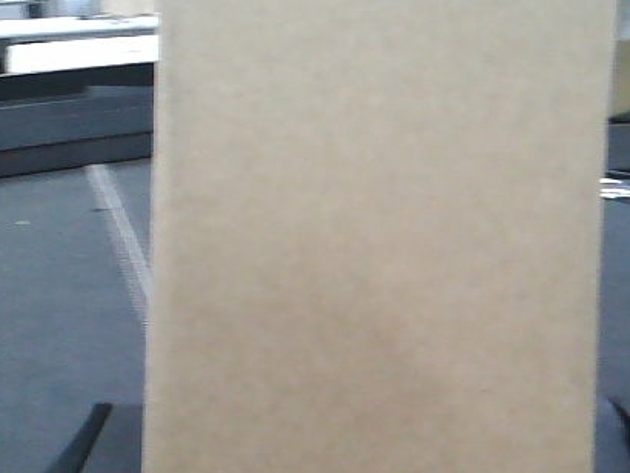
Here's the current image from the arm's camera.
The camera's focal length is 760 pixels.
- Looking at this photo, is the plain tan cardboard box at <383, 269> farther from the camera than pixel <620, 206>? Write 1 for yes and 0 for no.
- 0
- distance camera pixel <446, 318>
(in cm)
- 8.0 cm
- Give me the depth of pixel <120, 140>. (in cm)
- 116.9 cm
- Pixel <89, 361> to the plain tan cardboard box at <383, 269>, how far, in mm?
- 589 mm
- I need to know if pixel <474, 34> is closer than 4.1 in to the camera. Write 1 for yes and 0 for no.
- 1
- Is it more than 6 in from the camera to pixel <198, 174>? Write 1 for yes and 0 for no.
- 0
